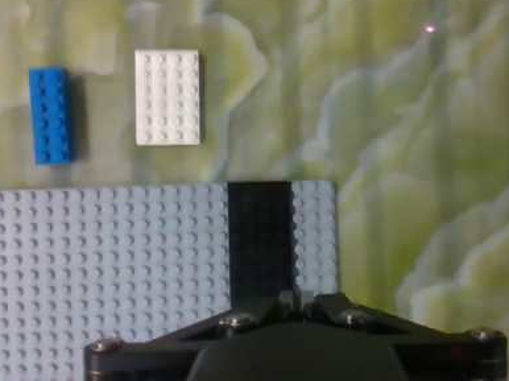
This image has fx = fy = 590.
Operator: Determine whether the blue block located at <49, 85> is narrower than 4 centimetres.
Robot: yes
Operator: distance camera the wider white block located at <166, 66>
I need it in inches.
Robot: Depth: 12 inches.
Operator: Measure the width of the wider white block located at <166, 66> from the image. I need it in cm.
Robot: Just about 3 centimetres.
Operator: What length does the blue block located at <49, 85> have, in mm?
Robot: close to 47 millimetres
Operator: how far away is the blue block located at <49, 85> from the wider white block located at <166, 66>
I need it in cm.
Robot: Somewhere around 6 centimetres.
